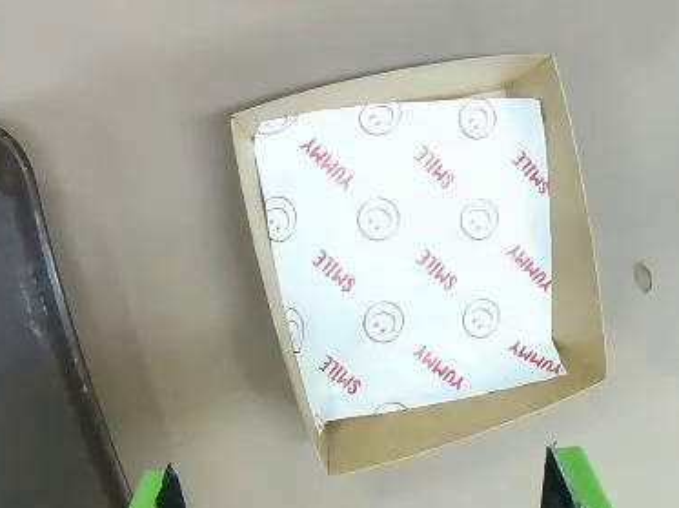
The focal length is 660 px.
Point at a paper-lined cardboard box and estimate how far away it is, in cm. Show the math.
Pixel: (421, 286)
Opposite edges: (384, 72), (474, 432)
Size in pixels = √((474 - 384)² + (432 - 72)²) = 371 px
Actual size ≈ 15.0 cm
Distance from the camera = focal length · actual size / size in pixels = 660 · 15.0 / 371 = 26.7 cm
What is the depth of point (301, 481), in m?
0.279
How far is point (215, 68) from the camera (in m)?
0.248
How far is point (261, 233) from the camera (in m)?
0.249
